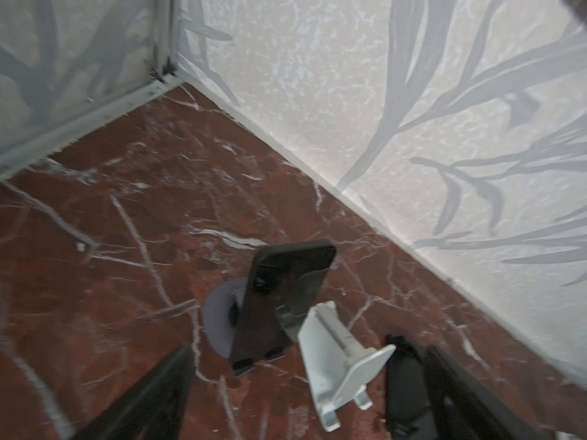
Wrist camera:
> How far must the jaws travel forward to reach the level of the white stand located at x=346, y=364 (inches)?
around 3.8 inches
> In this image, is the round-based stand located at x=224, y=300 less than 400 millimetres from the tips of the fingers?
yep
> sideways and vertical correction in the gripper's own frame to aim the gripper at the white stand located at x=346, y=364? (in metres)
right by 0.041 metres / down by 0.142 metres
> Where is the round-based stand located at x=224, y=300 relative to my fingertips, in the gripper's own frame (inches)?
left by 3.8 inches / down by 4.9 inches / forward by 6.3 inches
